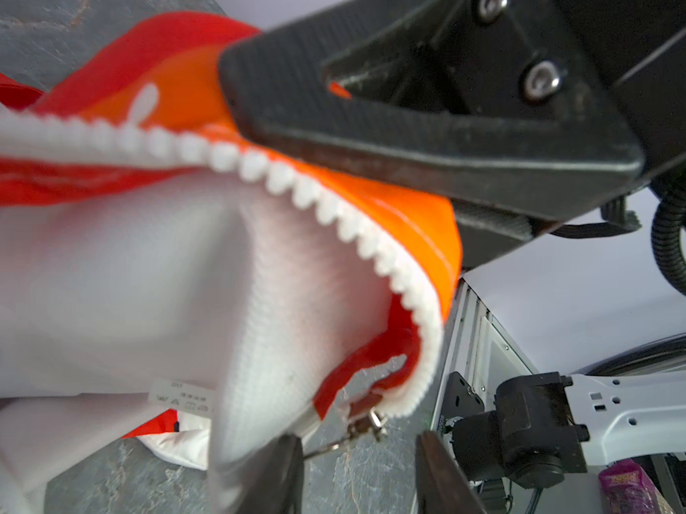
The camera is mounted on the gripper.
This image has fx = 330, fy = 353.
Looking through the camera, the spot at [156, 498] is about 0.210 meters away.
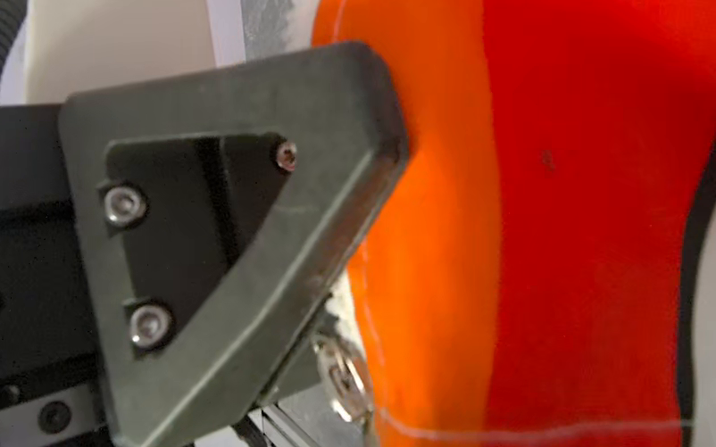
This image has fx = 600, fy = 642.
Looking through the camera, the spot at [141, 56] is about 0.149 meters away.
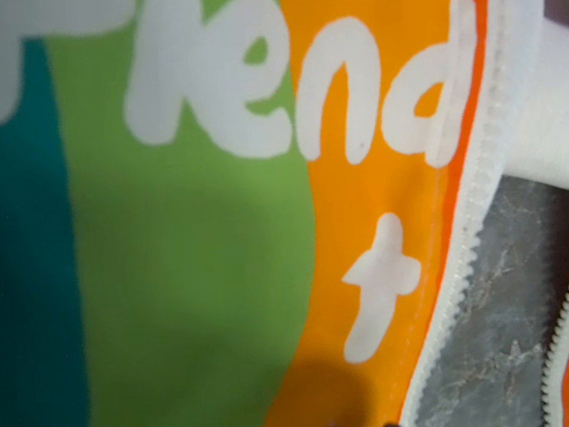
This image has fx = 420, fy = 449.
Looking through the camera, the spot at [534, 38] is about 0.087 meters away.
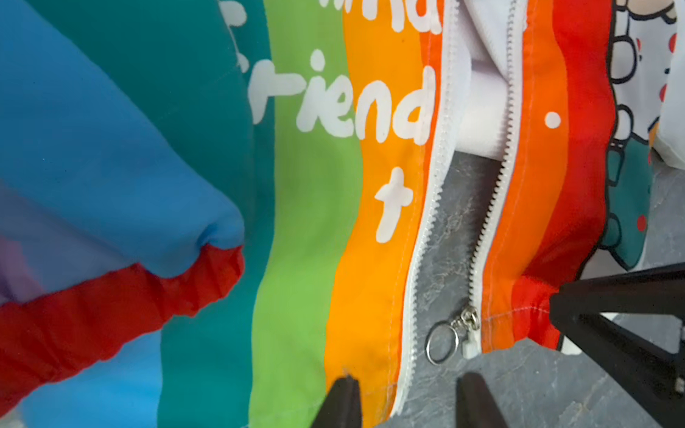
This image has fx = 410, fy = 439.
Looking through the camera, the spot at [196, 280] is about 0.125 meters away.
